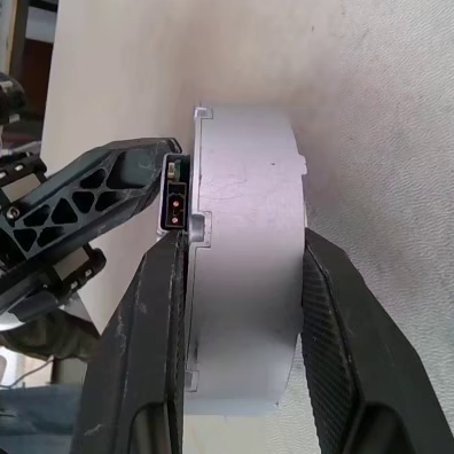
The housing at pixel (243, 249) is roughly 0.022m across.
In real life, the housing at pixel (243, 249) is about 0.071m long.
